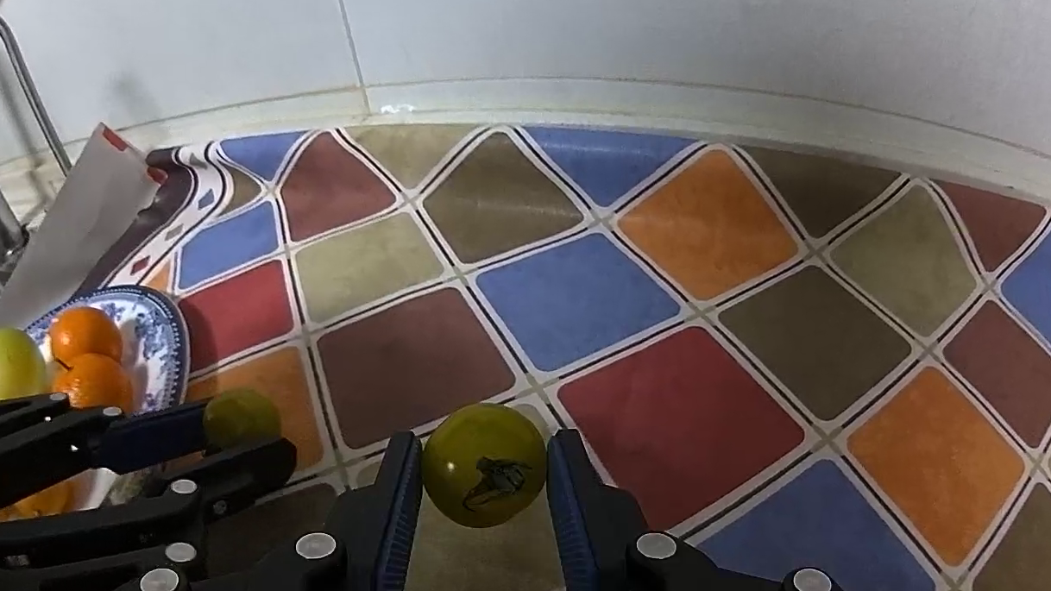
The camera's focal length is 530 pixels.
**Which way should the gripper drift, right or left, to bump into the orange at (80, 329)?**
Left.

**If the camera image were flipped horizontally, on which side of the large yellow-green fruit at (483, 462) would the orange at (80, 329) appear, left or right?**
Right.

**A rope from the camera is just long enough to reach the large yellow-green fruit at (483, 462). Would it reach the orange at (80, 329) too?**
No.

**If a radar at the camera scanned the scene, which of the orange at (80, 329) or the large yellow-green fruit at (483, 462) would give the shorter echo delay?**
The large yellow-green fruit.

